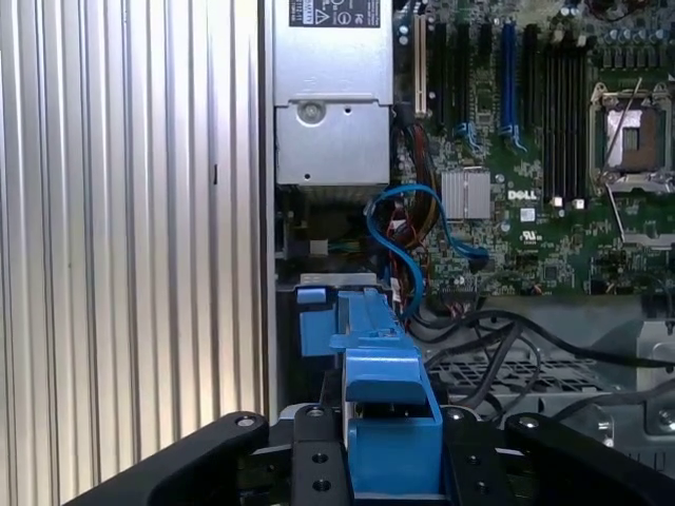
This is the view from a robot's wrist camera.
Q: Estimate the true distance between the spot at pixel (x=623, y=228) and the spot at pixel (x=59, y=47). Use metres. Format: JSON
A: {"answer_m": 0.545}
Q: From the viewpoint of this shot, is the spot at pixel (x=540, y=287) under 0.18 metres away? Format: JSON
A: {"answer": false}
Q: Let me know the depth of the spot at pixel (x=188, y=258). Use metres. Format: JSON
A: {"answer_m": 0.387}
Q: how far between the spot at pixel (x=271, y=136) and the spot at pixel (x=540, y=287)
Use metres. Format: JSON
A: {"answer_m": 0.288}
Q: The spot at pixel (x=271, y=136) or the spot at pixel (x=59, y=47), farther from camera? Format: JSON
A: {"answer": "spot at pixel (x=59, y=47)"}
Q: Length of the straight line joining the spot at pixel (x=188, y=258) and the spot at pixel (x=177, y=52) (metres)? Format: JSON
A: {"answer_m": 0.192}
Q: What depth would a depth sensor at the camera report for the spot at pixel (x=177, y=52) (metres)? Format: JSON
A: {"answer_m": 0.383}
